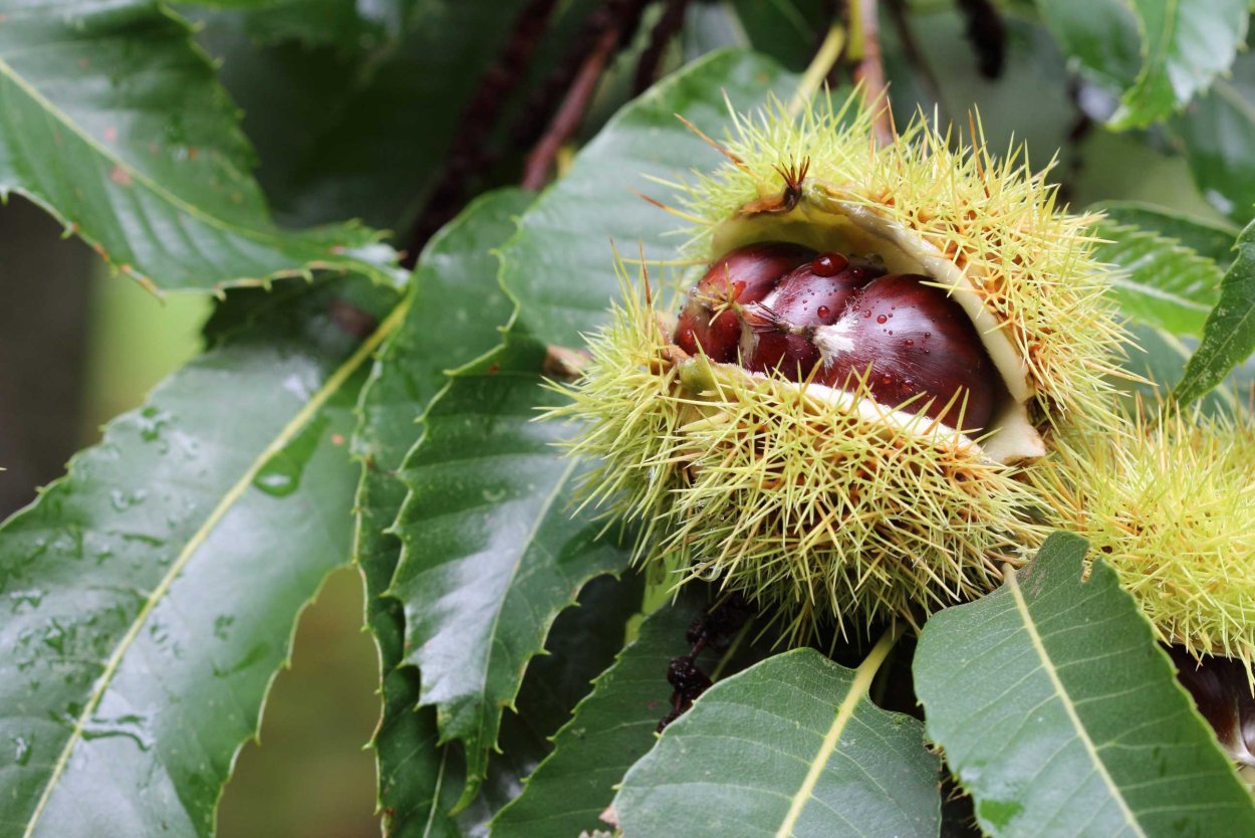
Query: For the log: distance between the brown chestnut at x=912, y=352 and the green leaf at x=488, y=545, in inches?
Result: about 3.2 inches
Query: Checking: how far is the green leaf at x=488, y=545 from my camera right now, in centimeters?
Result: about 24.5 centimeters
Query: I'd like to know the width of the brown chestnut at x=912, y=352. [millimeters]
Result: about 26 millimeters
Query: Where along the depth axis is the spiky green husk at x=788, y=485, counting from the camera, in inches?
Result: about 7.8 inches
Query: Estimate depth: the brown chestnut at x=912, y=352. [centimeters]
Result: about 20.8 centimeters
